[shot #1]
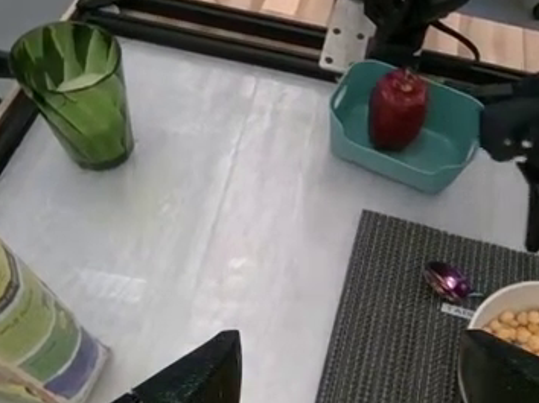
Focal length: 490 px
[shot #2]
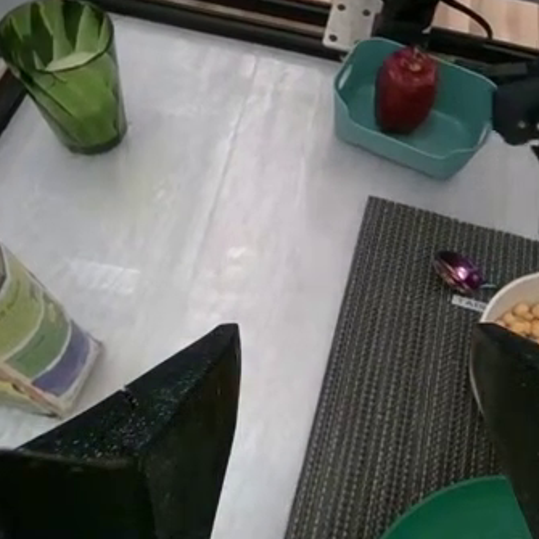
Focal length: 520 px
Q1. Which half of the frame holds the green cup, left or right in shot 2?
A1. left

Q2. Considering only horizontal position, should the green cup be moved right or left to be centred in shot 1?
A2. right

